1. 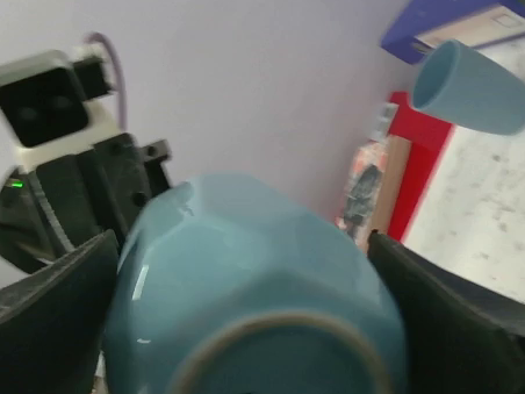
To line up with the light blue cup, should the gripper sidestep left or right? right
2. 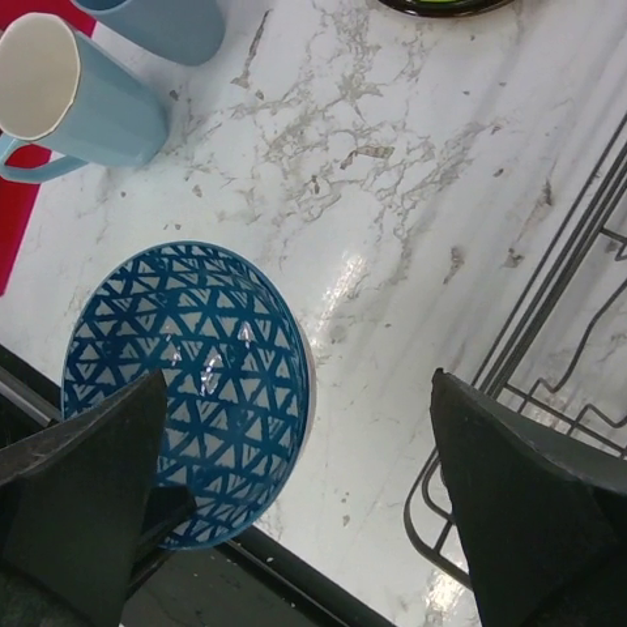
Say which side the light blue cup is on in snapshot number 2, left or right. left
